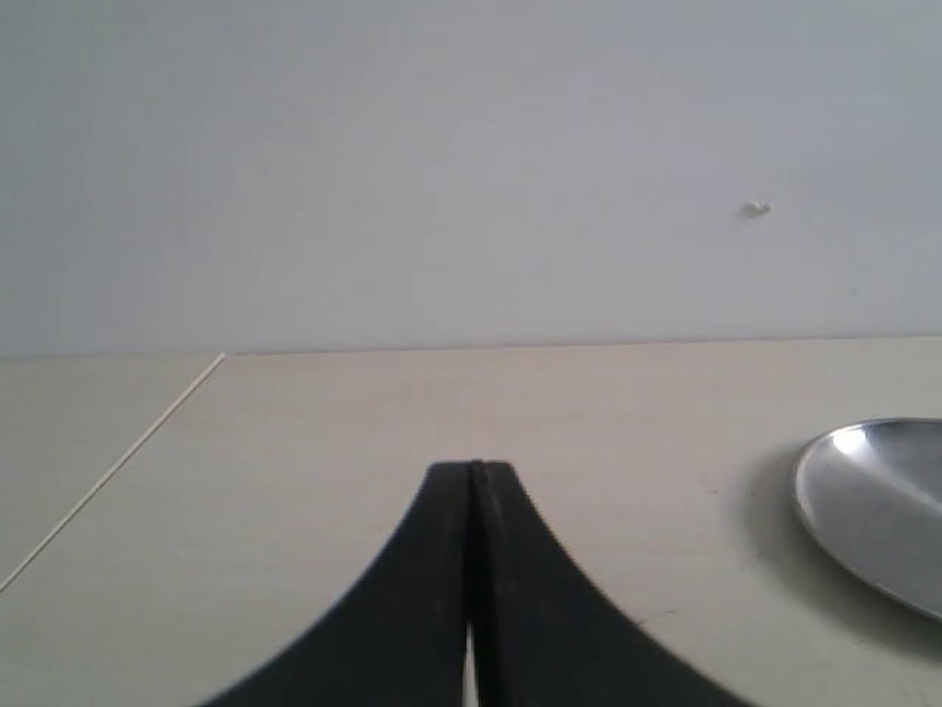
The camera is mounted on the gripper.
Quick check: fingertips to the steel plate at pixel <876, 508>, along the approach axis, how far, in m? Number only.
0.273
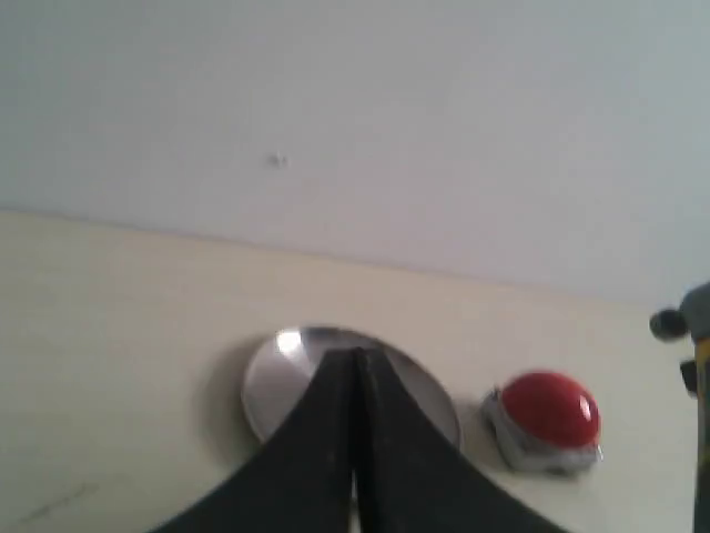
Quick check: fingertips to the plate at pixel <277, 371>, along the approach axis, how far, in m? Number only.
0.313
